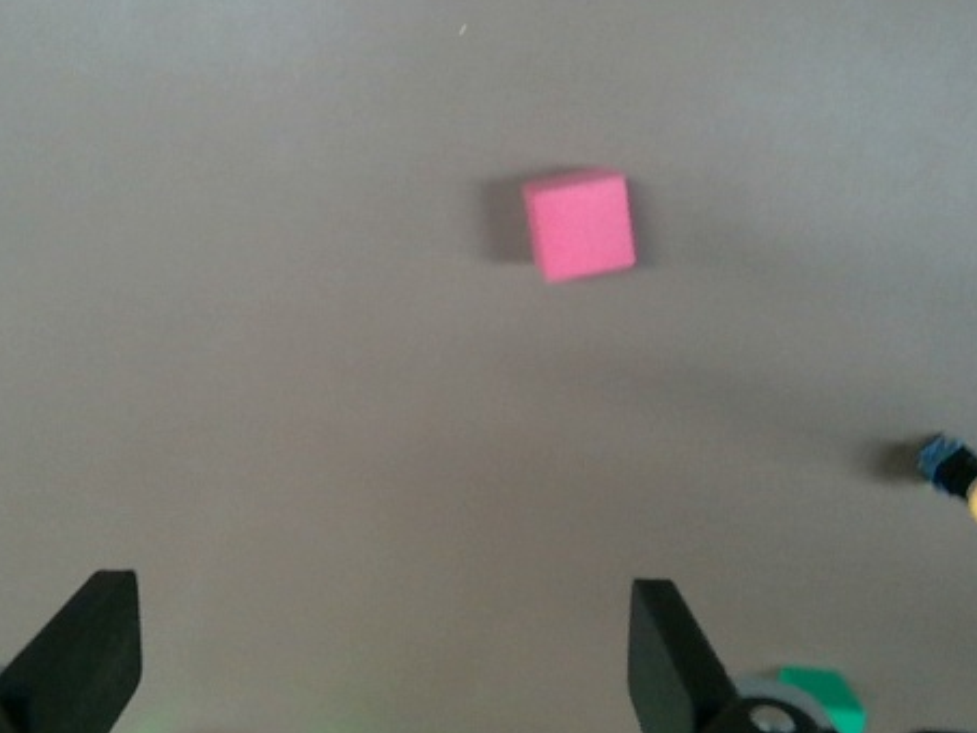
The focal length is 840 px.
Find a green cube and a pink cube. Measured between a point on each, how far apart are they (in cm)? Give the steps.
Green cube: pixel (850, 714), depth ~ 65.4 cm
Pink cube: pixel (576, 212), depth ~ 54.1 cm
Gap in the image plane ~ 45.0 cm
Depth gap = 65.4 - 54.1 = 11.3 cm
Distance = sqrt(gap in the image plane**2 + depth gap**2) = sqrt(45.0**2 + 11.3**2) = 46.4 cm
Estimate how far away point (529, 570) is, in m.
0.67
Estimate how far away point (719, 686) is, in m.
0.12
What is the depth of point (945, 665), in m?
0.70
